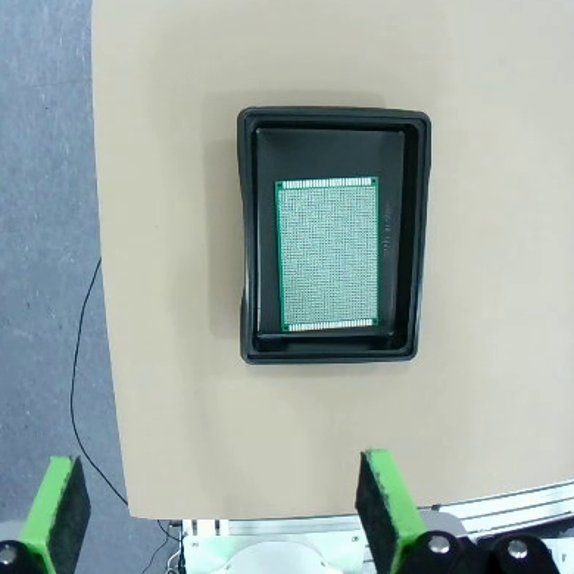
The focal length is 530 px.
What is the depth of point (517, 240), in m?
0.402
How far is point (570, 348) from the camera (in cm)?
42.7
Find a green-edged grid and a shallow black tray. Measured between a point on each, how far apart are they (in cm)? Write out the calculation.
Green-edged grid: at (328, 215), depth ≈ 39.7 cm
Shallow black tray: at (286, 142), depth ≈ 38.1 cm
Difference in the image plane ≈ 6.3 cm
Depth difference = 39.7 - 38.1 = 1.6 cm
Distance = sqrt(difference in the image plane^2 + depth difference^2) = sqrt(6.3^2 + 1.6^2) = 6.5 cm
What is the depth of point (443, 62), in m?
0.363
